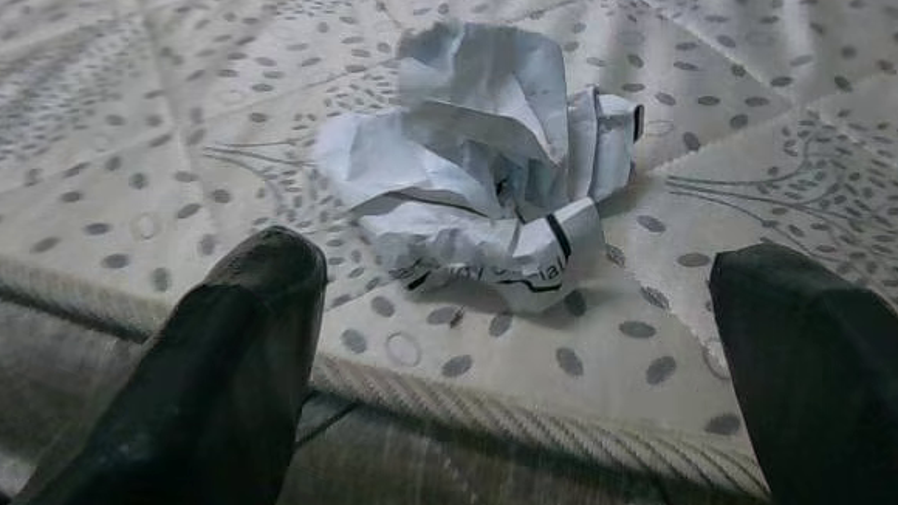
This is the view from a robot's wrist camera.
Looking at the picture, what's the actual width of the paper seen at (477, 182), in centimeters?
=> roughly 6 cm
